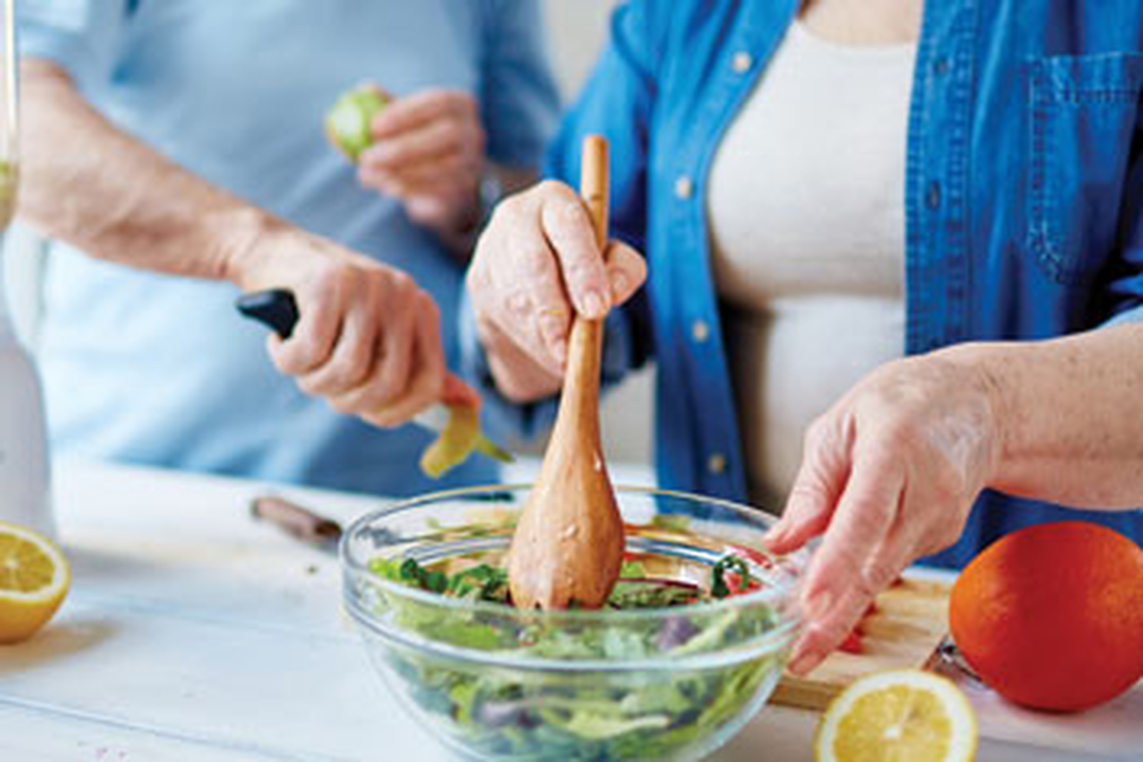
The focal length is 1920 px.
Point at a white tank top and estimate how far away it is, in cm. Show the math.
Location: (812, 237)
Edge pixels: (773, 508), (837, 43)
Size in the image = √((837 - 773)² + (508 - 43)²) = 469 px
Real size ≈ 36.0 cm
Depth = focal length · real size / size in the image = 1920 · 36.0 / 469 = 147.4 cm
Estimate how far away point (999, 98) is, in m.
1.375
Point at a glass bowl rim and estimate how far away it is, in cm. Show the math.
Location: (589, 618)
Edge pixels: (343, 586), (792, 608)
Size in the image = √((792 - 343)² + (608 - 586)²) = 450 px
Real size ≈ 22.8 cm
Depth = focal length · real size / size in the image = 1920 · 22.8 / 450 = 97.3 cm
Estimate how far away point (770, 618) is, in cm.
97.4
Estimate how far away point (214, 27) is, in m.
1.743
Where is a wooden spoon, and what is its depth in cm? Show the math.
Location: (573, 466)
Edge pixels: (560, 608), (602, 140)
Size in the image = √((602 - 560)² + (608 - 140)²) = 470 px
Real size ≈ 26.1 cm
Depth = focal length · real size / size in the image = 1920 · 26.1 / 470 = 106.6 cm
